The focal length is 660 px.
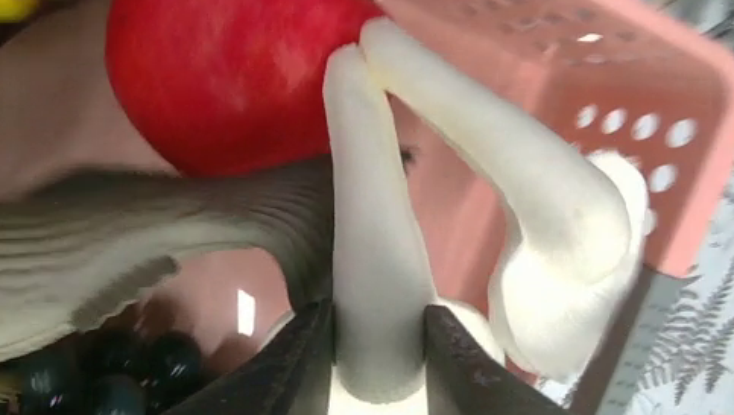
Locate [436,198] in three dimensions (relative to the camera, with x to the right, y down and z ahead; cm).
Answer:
(2.7, -0.3, 25.4)

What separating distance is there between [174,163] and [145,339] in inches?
3.18

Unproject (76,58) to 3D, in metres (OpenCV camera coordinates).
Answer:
(-0.092, -0.047, 0.211)

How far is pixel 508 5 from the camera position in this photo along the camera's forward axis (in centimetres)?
20.0

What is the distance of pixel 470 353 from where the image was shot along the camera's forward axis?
0.11m

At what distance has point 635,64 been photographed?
0.20 meters

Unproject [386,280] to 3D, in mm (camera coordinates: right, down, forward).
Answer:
(4, 15, 136)

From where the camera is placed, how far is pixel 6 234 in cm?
15.1

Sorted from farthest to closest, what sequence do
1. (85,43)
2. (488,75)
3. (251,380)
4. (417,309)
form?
1. (488,75)
2. (85,43)
3. (417,309)
4. (251,380)

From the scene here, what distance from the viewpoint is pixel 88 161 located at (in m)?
0.22

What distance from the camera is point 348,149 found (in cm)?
14.2

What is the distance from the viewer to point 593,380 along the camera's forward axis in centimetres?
20.0

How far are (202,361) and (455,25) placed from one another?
0.15 m

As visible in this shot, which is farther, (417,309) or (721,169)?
(721,169)

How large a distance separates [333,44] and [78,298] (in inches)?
3.35

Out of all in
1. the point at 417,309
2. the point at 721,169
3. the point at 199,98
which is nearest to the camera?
the point at 417,309

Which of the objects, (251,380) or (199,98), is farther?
(199,98)

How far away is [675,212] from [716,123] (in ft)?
0.09

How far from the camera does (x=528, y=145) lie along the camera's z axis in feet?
0.46

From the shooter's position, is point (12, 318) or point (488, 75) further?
point (488, 75)

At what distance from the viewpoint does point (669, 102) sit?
20.4 cm

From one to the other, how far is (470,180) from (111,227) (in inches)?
5.69

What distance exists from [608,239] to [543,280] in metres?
0.02
